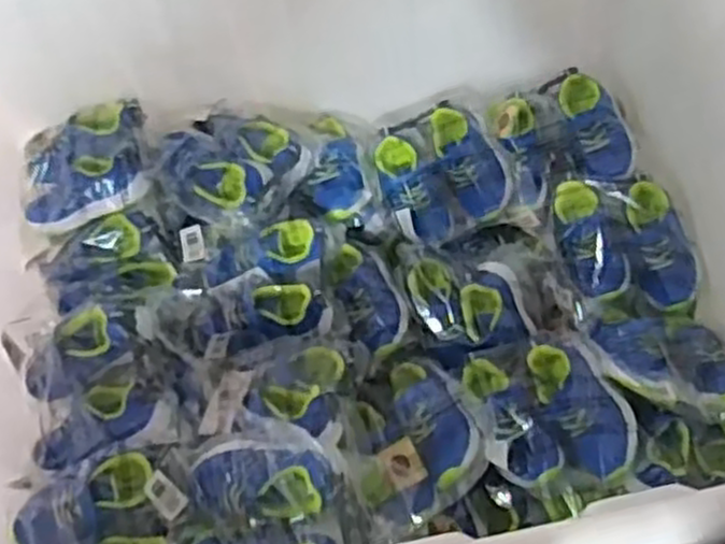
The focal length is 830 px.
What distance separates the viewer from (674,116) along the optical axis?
97.7cm

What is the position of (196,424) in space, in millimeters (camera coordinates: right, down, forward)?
(-184, 168, 951)

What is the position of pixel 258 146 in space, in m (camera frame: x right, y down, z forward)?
(-0.134, -0.165, 1.085)

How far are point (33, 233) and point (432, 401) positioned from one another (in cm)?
53.8

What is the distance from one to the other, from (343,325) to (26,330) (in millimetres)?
370

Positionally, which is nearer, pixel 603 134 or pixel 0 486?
pixel 0 486

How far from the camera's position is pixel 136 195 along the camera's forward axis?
1014mm

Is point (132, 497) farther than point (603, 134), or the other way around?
point (603, 134)

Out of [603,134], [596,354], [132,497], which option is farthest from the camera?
[603,134]

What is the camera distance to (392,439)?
3.045 ft

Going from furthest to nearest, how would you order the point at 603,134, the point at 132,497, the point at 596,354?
the point at 603,134 → the point at 596,354 → the point at 132,497

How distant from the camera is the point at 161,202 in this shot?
1071mm

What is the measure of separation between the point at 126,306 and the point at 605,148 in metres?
0.63

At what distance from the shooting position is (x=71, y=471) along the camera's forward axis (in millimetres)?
922

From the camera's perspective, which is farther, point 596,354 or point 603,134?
point 603,134

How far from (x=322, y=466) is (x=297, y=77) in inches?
21.72

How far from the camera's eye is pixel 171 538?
2.837 feet

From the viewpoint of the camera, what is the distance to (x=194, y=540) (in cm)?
86.6

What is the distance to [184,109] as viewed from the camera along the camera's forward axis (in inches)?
43.34

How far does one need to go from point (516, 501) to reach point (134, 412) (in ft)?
1.45

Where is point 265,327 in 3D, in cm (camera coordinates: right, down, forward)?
(-11.2, 6.3, 98.8)

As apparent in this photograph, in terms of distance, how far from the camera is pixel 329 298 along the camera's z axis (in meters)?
1.02

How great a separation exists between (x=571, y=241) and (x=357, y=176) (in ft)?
0.98
